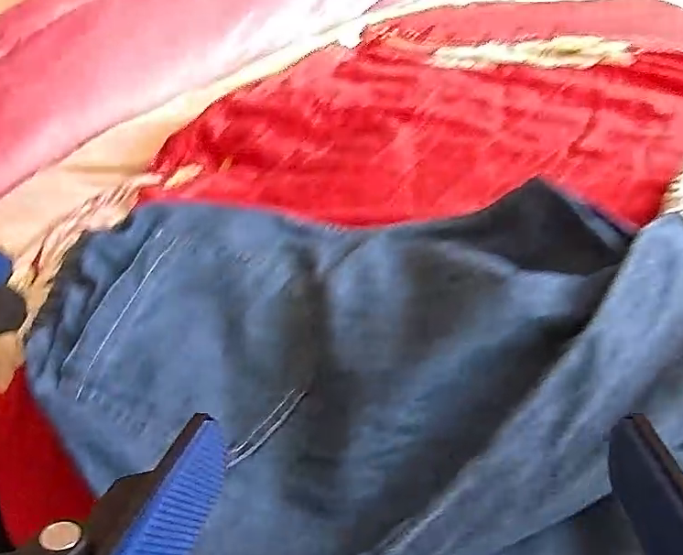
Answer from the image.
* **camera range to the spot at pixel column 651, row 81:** 15.6 in
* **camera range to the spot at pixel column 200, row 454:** 4.2 in
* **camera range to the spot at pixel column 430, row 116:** 16.5 in
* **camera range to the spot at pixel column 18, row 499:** 10.2 in
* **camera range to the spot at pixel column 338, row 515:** 7.5 in
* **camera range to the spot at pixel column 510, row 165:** 13.6 in
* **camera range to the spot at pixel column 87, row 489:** 9.7 in
